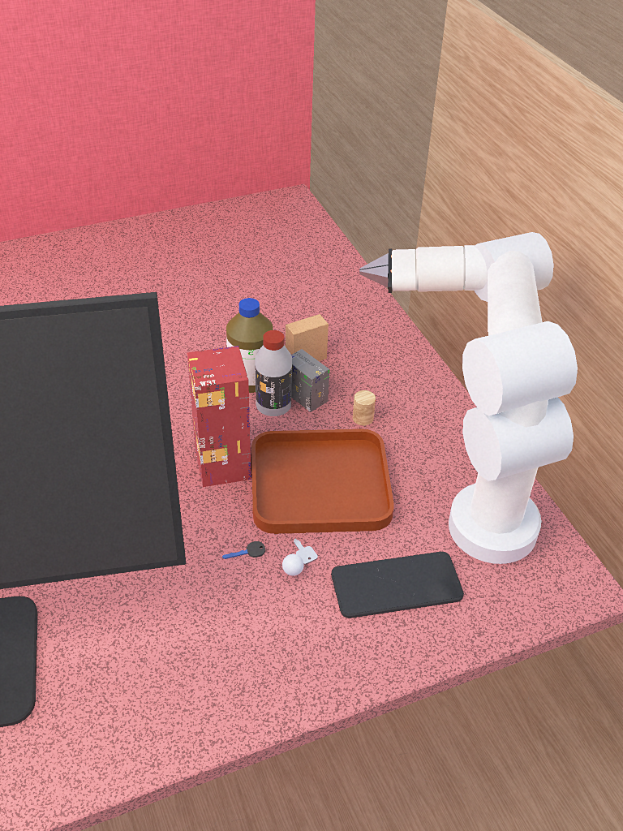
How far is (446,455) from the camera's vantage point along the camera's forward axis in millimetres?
1347

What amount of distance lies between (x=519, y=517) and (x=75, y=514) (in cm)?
56.8

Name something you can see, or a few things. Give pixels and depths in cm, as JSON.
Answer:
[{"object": "key", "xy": [250, 550], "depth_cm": 121.0}, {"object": "bottle", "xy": [273, 376], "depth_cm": 133.9}]

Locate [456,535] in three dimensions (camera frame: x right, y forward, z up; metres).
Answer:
(0.190, 1.219, -0.157)

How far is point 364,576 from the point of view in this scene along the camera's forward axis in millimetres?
1179

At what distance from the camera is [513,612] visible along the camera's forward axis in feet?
3.795

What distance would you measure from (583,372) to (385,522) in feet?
1.994

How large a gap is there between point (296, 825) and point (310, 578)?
693 millimetres

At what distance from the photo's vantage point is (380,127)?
11.599ft

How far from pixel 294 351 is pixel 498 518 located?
440 mm

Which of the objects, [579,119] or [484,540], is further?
[579,119]

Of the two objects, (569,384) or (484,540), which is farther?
(484,540)

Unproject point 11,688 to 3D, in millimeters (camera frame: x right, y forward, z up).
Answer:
(-340, 1052, -309)

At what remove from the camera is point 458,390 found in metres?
1.449

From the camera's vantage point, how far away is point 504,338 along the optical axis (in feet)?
3.443

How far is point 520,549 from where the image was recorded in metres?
1.193

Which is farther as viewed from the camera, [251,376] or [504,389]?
[251,376]

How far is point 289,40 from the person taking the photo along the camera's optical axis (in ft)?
5.472
